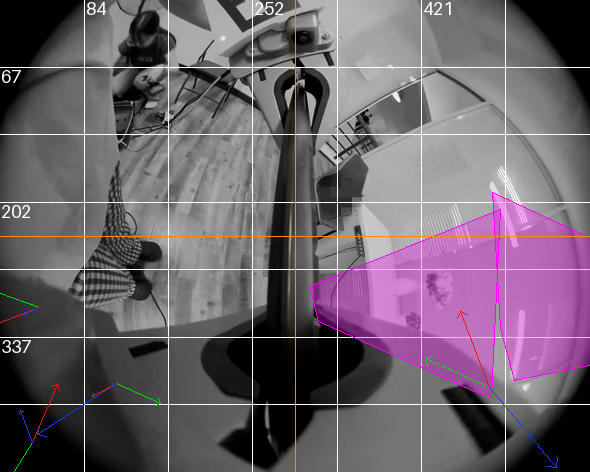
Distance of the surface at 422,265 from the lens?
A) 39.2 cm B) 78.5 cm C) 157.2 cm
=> B
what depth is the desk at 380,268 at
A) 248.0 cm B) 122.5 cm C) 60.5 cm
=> C
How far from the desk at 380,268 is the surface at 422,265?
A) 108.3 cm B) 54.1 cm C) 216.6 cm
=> B
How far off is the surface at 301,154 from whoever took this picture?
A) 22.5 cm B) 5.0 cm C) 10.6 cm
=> C
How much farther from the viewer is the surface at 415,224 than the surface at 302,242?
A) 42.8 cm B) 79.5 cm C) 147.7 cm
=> B
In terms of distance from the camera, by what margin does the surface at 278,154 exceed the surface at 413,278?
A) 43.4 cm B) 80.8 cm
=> B
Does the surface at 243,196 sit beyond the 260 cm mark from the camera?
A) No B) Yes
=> A
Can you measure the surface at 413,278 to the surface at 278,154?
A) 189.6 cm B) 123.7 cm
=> A
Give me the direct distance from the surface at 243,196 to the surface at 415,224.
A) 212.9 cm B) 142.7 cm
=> B
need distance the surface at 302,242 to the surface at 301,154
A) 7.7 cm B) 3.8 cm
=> A
